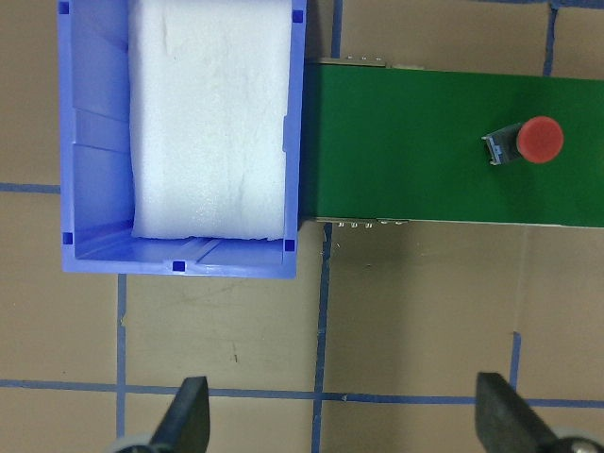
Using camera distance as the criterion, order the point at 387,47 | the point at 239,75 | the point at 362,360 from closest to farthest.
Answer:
the point at 239,75 → the point at 387,47 → the point at 362,360

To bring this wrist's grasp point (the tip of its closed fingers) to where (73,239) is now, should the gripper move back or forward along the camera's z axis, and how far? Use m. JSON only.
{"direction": "forward", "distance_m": 0.211}

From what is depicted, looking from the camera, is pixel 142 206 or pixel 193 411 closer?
pixel 193 411

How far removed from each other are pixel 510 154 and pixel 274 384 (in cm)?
36.8

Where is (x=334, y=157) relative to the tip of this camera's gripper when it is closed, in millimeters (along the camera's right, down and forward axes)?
(17, -128, 271)

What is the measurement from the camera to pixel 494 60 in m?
0.497

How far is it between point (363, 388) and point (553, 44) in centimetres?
45.9

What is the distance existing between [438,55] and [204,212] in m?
0.317

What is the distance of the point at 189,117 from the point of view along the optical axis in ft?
1.524

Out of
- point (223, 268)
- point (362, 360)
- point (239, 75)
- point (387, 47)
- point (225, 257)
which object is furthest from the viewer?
point (362, 360)

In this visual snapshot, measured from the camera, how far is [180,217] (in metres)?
0.476

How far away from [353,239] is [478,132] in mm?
178

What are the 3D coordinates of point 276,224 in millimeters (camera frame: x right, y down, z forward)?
(-31, -4, 478)

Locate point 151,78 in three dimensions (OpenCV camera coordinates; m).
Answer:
(-0.161, -0.157, 0.460)

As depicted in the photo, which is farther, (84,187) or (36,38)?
(36,38)

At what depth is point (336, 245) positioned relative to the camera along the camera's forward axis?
517 mm

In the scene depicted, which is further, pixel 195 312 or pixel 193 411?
pixel 195 312

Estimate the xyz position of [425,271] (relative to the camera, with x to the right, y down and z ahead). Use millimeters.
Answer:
(144, 51, 522)

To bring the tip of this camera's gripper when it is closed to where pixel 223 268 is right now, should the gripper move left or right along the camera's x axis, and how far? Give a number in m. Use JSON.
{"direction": "left", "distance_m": 0.082}

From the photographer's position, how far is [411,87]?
0.426 m

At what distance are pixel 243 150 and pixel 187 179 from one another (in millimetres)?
68

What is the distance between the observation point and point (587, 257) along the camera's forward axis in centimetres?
52.4

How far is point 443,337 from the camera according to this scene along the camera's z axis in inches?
20.90

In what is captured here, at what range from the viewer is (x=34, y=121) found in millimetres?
495

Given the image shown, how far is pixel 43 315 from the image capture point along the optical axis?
1.706 ft

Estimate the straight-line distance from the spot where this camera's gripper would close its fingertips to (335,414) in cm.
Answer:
41.6

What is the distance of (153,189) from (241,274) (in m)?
0.165
